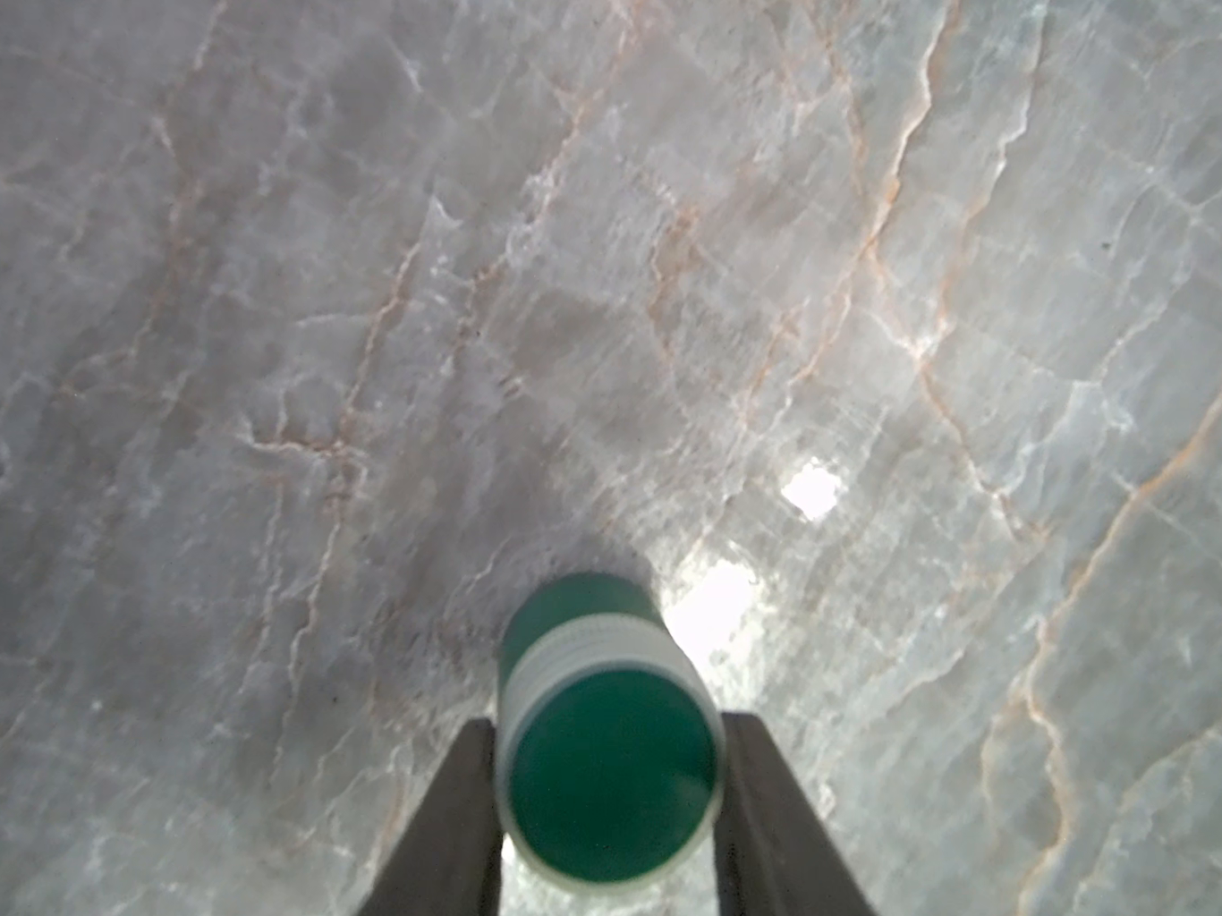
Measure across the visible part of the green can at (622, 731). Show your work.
Physical size ≈ 3.0 cm
Opposite edges: (497, 731), (722, 731)
Apparent size = 722 − 497 = 225 px
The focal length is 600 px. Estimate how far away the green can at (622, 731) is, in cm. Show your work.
Distance from the camera = focal length × physical size / apparent size = 600 × 3.0 / 225 = 8.0 cm
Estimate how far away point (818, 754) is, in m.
0.125
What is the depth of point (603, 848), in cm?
7.9
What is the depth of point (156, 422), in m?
0.099
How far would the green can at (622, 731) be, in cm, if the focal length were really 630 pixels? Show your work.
Distance from the camera = focal length × physical size / apparent size = 630 × 3.0 / 225 = 8.4 cm
